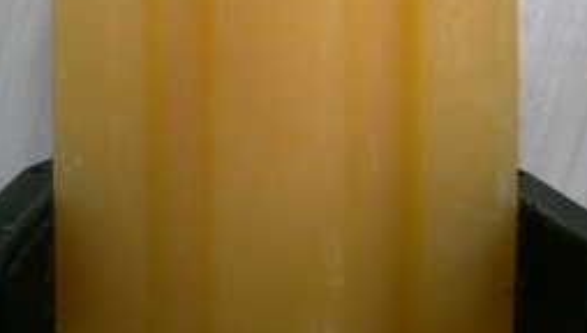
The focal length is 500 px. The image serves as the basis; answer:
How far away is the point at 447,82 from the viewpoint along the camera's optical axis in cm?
7.2

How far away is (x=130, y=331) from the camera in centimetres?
7.1

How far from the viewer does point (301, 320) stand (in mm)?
71

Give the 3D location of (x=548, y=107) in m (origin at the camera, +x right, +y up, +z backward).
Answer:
(0.053, 0.013, -0.113)

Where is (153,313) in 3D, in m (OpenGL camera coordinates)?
(-0.020, -0.021, -0.071)

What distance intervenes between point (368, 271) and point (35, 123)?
0.254ft

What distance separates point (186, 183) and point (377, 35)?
0.110 ft

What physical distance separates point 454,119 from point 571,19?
5.9 cm

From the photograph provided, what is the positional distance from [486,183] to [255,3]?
0.041 metres

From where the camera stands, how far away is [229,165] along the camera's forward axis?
68 millimetres

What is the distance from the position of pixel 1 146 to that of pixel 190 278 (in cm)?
6.3

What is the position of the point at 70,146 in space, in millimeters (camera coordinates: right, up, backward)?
(-32, 3, -69)

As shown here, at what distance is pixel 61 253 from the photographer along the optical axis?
7.1 centimetres

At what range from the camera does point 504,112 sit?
74 millimetres

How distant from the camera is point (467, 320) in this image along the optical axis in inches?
2.99

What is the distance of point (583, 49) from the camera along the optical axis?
0.113 meters

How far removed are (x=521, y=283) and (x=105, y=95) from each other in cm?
6.8

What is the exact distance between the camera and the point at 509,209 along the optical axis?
7.6 centimetres
